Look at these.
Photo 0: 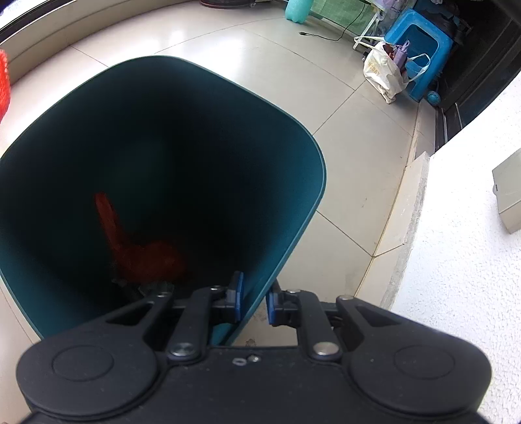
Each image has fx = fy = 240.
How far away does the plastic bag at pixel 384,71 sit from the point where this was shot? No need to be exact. It's about 71 cm away.
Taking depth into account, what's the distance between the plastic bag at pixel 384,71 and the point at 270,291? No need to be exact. Estimated: 101 cm.
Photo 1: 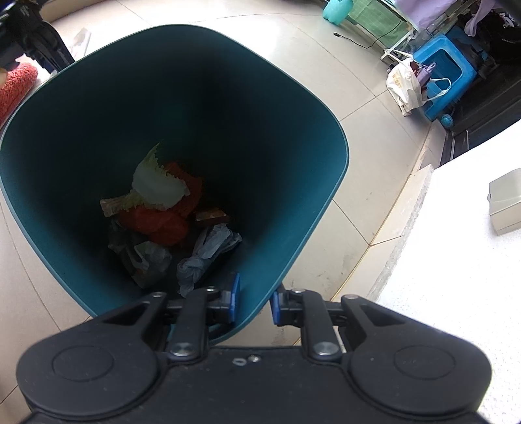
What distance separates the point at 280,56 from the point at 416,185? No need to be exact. That's roughly 58 cm.
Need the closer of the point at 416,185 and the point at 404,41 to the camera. I'd say the point at 416,185.
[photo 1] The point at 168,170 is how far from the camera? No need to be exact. It's 34 cm away.
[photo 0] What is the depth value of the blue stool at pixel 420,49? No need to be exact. 70 cm or so.
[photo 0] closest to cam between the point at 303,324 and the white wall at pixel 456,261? The point at 303,324 is closer to the camera.
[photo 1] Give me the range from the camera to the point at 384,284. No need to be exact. Roughly 39 cm from the viewpoint.
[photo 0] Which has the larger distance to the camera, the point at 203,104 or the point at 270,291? That would be the point at 203,104.
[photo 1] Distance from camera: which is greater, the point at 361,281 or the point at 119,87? Farther: the point at 361,281
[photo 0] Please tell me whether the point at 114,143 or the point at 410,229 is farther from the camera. I'd go with the point at 410,229.
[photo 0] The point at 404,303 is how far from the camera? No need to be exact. 31 cm or so.
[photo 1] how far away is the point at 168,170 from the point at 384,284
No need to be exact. Around 42 cm.
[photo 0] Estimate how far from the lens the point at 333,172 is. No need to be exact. I'd say 55 cm.
